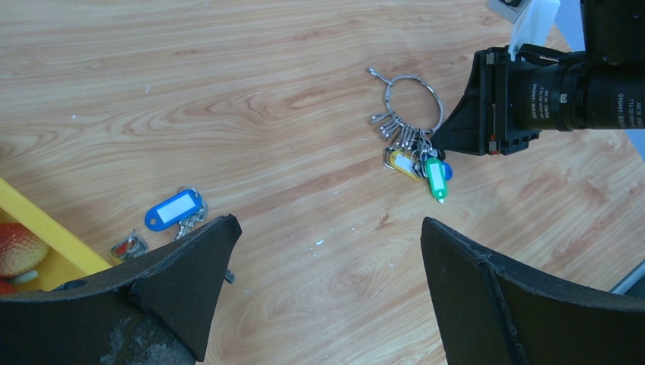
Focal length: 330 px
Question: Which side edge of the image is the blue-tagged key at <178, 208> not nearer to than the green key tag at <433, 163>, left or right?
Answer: right

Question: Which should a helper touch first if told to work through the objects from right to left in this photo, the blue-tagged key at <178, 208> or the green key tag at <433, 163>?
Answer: the green key tag

